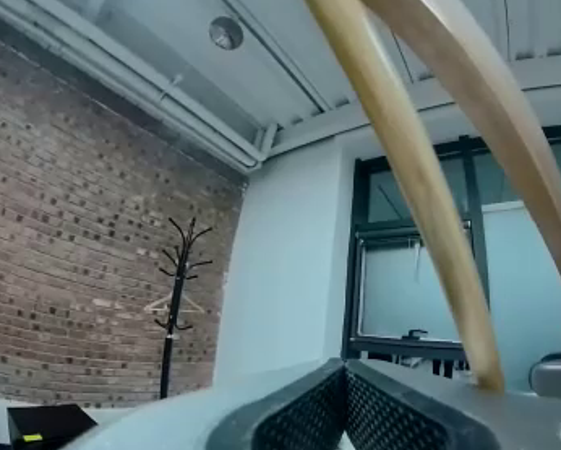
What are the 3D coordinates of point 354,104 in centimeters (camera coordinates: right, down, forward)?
(55.6, -97.7, 180.5)

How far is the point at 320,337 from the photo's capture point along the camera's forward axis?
1.406 m

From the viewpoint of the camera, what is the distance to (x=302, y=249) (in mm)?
1763

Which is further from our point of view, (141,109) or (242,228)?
(242,228)

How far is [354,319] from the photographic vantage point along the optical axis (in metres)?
1.572

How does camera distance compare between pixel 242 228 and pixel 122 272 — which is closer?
pixel 122 272

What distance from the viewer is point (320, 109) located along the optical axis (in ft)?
6.573

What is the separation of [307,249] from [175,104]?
1.438 m

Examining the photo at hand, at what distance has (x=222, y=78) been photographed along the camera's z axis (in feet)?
6.167

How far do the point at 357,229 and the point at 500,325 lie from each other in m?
1.182

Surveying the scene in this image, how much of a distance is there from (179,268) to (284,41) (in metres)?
1.625

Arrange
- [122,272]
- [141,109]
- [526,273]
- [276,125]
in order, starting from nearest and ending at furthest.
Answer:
[526,273], [122,272], [141,109], [276,125]

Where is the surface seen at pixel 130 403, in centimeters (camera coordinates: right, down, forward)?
(-114.8, 123.4, 144.4)

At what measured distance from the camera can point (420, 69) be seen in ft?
4.504

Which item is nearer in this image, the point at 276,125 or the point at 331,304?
the point at 331,304

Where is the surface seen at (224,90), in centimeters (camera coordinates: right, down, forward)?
(-50.5, -113.7, 199.6)

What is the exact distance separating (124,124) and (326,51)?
5.078ft

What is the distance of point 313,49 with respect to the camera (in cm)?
148.3

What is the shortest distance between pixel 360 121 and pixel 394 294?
4.359 feet

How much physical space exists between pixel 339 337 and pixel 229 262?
1.247 metres

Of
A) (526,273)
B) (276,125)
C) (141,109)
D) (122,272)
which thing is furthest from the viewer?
(276,125)

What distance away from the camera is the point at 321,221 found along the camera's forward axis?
1.731 metres

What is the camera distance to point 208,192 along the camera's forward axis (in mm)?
2246
